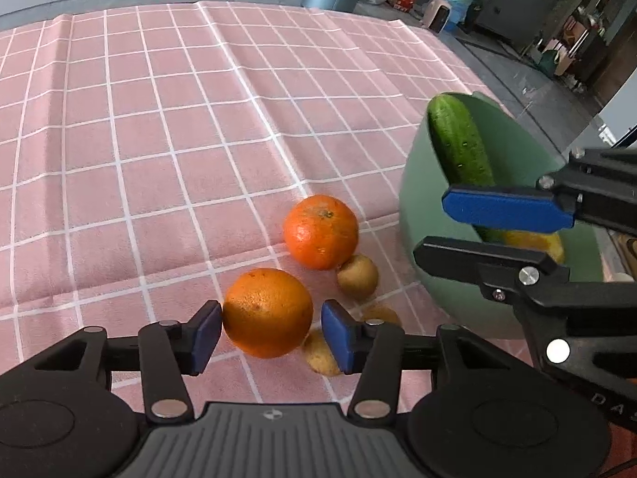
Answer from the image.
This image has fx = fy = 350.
Does the yellow-green round fruit located at <356, 275> need to move down or up in the image so that it reaches the cucumber located at <454, 133>?
(A) down (B) up
=> B
Imagine someone sliding the yellow-green round fruit located at <356, 275> over to the cucumber located at <454, 133>. Right or left, in the image?
(A) right (B) left
=> A
From this view, does the yellow-green round fruit located at <356, 275> appear wider than 1 cm?
(A) Yes (B) No
=> A
